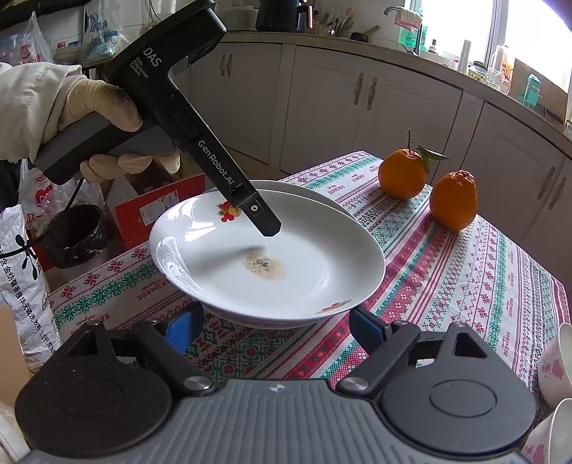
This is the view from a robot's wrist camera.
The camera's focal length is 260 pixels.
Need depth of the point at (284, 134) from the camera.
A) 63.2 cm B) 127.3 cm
B

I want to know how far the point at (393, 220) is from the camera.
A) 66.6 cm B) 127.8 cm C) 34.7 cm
C

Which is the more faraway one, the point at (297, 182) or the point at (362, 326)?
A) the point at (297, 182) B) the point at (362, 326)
A

